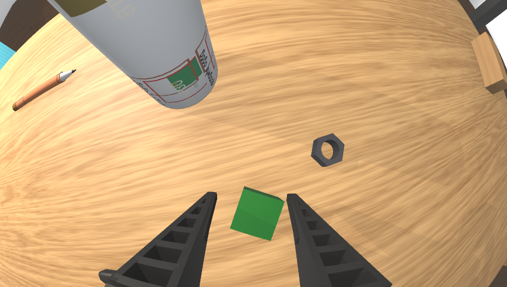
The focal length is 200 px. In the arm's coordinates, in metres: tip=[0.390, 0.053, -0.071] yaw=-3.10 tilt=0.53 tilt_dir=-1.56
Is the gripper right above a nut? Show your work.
Nut: pixel (335, 147)
Where the gripper would land: (251, 193)
Gap right in the image ≈ 0.056 m
Gap up in the image ≈ 0.030 m
Image right, in the arm's axes = (cos(yaw), sin(yaw)) = (cos(-3.10), sin(-3.10)) = (-0.999, -0.042)
Image up, in the arm's axes = (-sin(yaw), cos(yaw)) = (0.042, -0.999)
Move = gap right · image right + gap up · image up = 0.056 · (-0.999, -0.042) + 0.030 · (0.042, -0.999) = (-0.055, -0.032) m
Goal = tip + move = (0.390, 0.053) + (-0.055, -0.032) = (0.335, 0.021) m
Distance to move = √((-0.055)² + (-0.032)²) = 0.064 m
Lined up (within 0.02 m)? 0.064 ≥ 0.02, so no
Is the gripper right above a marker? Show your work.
Marker: pixel (42, 89)
Where the gripper would land: (251, 193)
Gap right in the image ≈ -0.232 m
Gap up in the image ≈ 0.086 m
Image right, in the arm's axes = (cos(yaw), sin(yaw)) = (cos(-3.10), sin(-3.10)) = (-0.999, -0.042)
Image up, in the arm's axes = (-sin(yaw), cos(yaw)) = (0.042, -0.999)
Move = gap right · image right + gap up · image up = -0.232 · (-0.999, -0.042) + 0.086 · (0.042, -0.999) = (0.235, -0.076) m
Goal = tip + move = (0.390, 0.053) + (0.235, -0.076) = (0.625, -0.023) m
Distance to move = √(0.235² + (-0.076)²) = 0.247 m
Lined up (within 0.02 m)? 0.247 ≥ 0.02, so no
